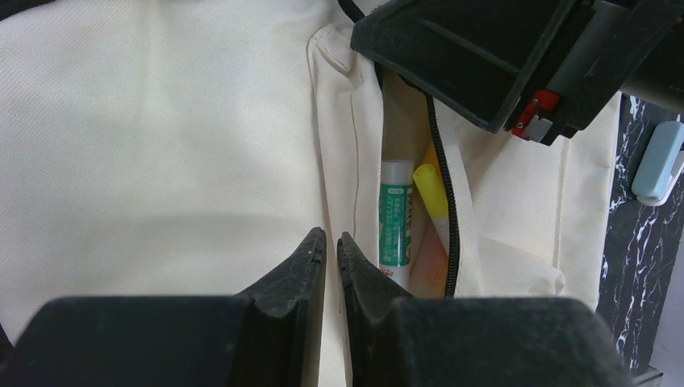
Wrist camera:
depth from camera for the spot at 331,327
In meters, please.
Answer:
0.221 m
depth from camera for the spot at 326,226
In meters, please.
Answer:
0.206 m
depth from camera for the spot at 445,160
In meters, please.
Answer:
0.169 m
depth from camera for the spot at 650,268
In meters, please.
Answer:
0.526 m
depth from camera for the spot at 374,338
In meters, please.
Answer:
0.045 m
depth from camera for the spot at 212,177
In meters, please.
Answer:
0.171 m
